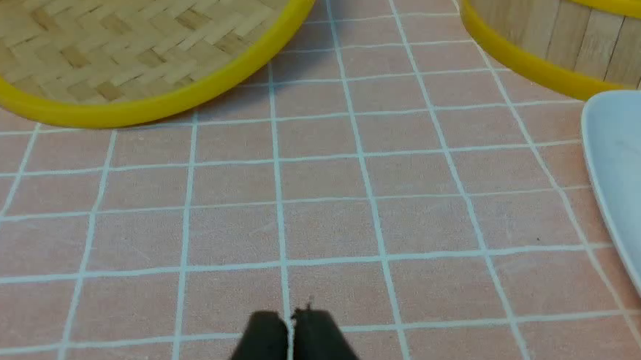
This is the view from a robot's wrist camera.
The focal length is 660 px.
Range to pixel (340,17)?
It's 48.9 centimetres away.

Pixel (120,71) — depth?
41.0 centimetres.

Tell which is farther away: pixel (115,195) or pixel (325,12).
I think pixel (325,12).

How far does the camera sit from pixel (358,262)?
Depth: 31.0 centimetres.

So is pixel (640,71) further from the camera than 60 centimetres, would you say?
Nope

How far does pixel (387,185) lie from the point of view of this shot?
35.1 centimetres from the camera.

